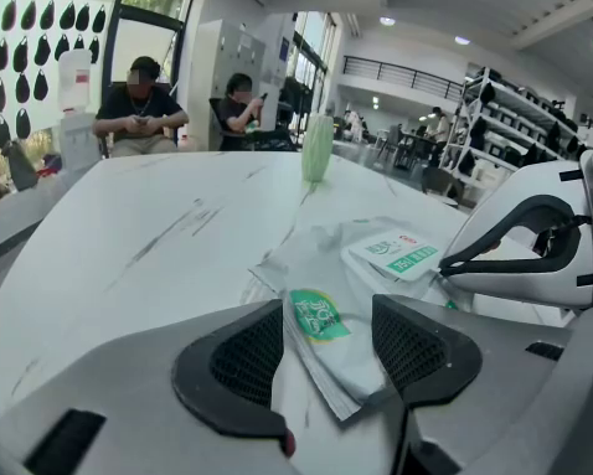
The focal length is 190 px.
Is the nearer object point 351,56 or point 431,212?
point 431,212

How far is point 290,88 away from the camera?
324.1cm

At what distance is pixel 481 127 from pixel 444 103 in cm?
399.5

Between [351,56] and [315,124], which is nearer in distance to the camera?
[315,124]

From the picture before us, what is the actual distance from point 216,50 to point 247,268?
8.001ft

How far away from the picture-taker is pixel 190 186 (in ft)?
0.880

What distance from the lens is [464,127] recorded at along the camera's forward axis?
1.520 metres

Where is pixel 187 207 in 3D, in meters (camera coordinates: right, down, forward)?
(-0.136, -0.033, 0.220)

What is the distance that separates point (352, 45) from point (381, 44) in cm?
85.2

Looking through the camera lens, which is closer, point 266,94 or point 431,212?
point 431,212

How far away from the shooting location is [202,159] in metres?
0.385

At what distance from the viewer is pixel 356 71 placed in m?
3.928

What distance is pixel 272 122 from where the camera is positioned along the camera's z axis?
2.781 meters

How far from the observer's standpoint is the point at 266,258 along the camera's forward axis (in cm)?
16.7

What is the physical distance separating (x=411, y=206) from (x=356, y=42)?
6.490 meters

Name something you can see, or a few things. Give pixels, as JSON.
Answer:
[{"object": "table", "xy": [133, 220]}, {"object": "lid label", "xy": [401, 253]}, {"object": "green logo", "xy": [315, 315]}]

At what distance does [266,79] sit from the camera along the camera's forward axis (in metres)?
2.471

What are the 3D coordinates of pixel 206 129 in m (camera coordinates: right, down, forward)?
(-1.079, -1.198, 1.866)
